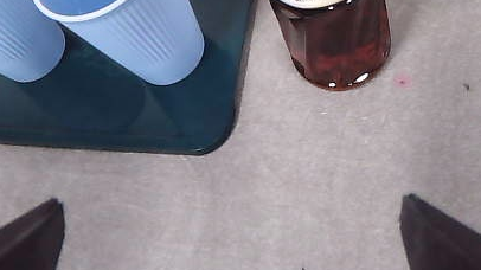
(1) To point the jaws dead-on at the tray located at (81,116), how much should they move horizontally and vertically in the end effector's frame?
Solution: Left by 11.1 cm; down by 9.1 cm
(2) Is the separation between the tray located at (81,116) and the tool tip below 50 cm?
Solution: Yes
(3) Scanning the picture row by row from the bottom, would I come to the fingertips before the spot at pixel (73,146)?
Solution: Yes
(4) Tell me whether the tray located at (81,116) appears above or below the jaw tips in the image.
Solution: Above
